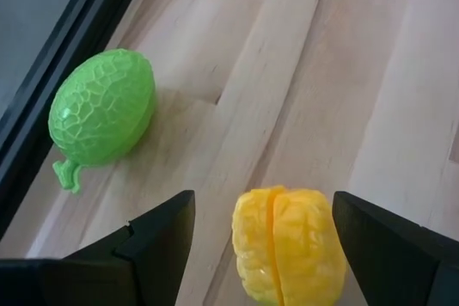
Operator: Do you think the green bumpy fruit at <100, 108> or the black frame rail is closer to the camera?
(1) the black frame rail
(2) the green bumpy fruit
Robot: (2)
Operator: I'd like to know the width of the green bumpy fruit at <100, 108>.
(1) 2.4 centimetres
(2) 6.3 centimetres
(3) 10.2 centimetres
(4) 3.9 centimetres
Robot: (2)
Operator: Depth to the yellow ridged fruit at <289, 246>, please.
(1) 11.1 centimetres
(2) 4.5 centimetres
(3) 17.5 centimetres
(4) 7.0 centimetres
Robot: (1)
